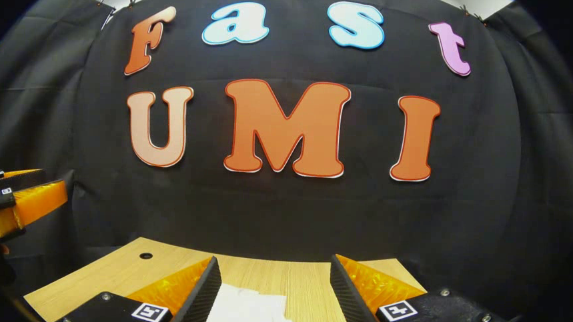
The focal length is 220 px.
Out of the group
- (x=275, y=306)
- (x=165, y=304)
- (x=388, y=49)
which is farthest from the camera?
(x=388, y=49)

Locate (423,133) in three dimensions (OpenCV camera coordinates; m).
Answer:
(0.443, -0.105, 0.585)

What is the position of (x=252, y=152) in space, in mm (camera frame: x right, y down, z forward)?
(-100, -29, 621)

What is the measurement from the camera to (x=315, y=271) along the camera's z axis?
65.3 centimetres

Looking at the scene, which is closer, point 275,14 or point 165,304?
point 165,304

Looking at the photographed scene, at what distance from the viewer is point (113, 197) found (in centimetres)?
67.2

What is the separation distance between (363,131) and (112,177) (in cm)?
95.9

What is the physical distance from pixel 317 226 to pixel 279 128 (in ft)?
1.208

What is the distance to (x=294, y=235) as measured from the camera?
668 millimetres

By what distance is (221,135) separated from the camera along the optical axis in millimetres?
625

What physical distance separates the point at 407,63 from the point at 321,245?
768 mm

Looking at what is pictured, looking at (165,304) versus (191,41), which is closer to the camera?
(165,304)

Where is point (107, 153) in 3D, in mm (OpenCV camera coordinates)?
(-727, -46, 644)

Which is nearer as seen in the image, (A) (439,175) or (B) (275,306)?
(B) (275,306)

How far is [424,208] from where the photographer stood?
2.050 ft

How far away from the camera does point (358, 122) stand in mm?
599

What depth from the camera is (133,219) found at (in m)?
0.697

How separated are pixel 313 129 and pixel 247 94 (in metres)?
0.226

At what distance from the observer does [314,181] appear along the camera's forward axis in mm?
627

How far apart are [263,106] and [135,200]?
652 millimetres

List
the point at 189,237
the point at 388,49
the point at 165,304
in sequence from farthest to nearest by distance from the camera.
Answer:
1. the point at 189,237
2. the point at 388,49
3. the point at 165,304

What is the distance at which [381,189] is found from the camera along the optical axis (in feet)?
2.040

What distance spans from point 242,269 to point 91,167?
805 millimetres
